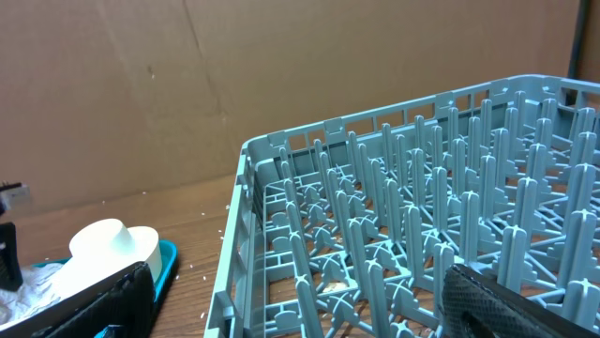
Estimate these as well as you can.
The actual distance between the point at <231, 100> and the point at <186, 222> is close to 9 inches.
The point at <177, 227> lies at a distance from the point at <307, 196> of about 9 inches.
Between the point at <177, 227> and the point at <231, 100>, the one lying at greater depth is the point at <231, 100>.
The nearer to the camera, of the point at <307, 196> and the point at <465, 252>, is the point at <465, 252>.
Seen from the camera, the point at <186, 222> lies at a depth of 20 inches.
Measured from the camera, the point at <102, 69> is 22 inches away.
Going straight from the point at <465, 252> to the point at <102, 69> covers 25 inches.
